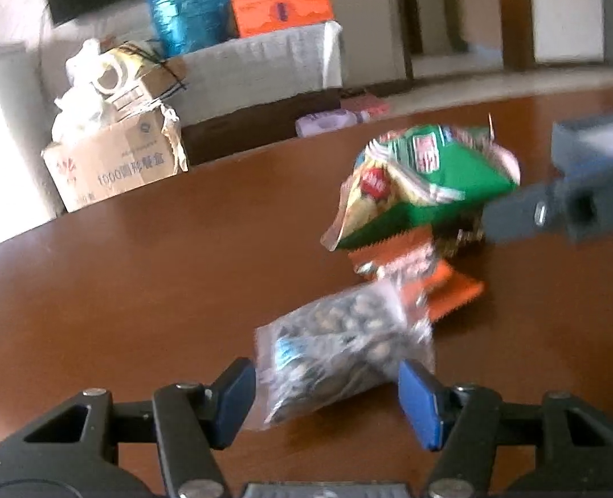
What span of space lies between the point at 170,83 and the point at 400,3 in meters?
1.447

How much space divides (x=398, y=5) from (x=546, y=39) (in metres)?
1.248

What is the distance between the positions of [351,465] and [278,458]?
0.112ft

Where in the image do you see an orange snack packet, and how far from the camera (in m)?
(423,278), 0.231 m

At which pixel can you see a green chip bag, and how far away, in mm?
(423, 176), 256 mm

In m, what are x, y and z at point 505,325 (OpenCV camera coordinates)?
(0.111, 0.042, 0.214)

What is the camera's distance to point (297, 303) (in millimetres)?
265

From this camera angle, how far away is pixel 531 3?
7.312ft

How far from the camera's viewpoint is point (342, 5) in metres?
2.008

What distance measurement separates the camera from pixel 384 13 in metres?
2.075

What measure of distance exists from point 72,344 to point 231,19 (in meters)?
1.809

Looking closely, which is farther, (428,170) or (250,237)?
(250,237)

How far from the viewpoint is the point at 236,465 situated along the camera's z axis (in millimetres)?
177

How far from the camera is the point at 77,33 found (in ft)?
5.771

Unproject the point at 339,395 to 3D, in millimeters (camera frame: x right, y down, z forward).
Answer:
(15, 66, 183)

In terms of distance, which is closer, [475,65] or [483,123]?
[483,123]

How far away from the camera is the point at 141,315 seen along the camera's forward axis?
0.930 ft

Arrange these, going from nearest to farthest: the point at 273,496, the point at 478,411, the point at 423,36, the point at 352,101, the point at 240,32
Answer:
the point at 273,496 < the point at 478,411 < the point at 240,32 < the point at 352,101 < the point at 423,36

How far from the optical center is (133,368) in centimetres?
24.1
